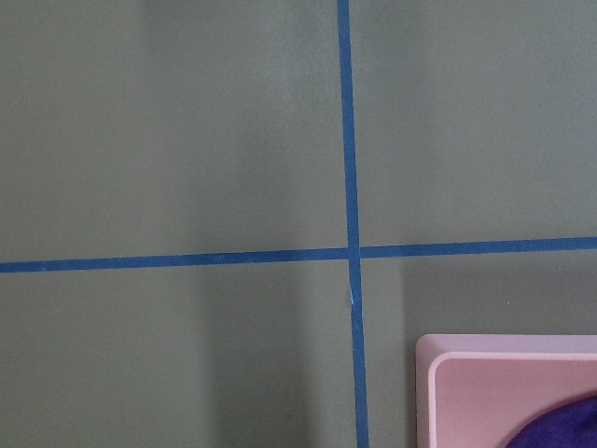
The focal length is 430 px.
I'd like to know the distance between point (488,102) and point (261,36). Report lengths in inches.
8.2 inches

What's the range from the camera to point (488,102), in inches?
14.6 inches

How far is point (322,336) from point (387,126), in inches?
7.6 inches

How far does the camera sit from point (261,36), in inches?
15.4 inches

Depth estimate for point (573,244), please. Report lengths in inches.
14.2 inches

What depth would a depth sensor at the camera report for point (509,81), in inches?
14.6 inches

